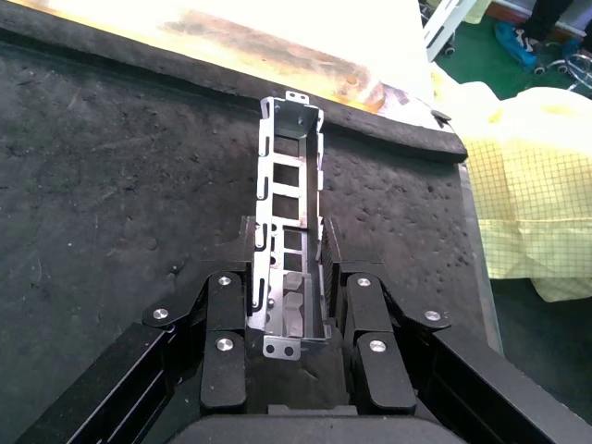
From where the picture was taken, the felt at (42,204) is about 6.8 in away.
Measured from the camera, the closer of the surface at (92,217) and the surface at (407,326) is the surface at (407,326).
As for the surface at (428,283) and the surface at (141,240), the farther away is the surface at (428,283).
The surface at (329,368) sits 7.4 in from the camera.
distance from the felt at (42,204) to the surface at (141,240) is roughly 1.8 in
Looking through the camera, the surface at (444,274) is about 9.4 in away.
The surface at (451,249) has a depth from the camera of 9.9 in.
